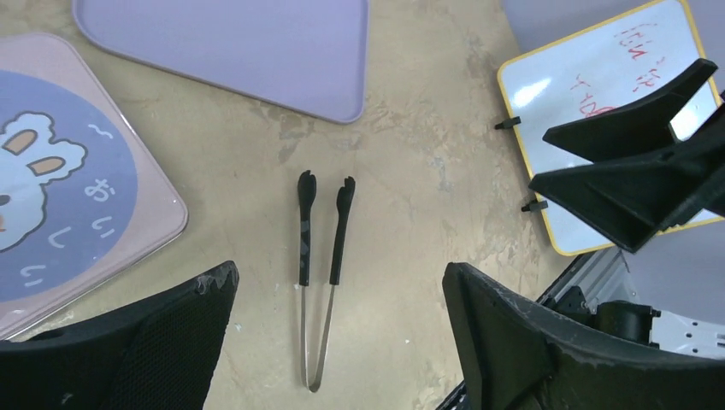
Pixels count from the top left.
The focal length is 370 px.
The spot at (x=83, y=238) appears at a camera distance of 26 cm.
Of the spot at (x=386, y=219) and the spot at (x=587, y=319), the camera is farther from the spot at (x=587, y=319).
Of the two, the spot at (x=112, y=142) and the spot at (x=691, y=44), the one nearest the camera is the spot at (x=112, y=142).
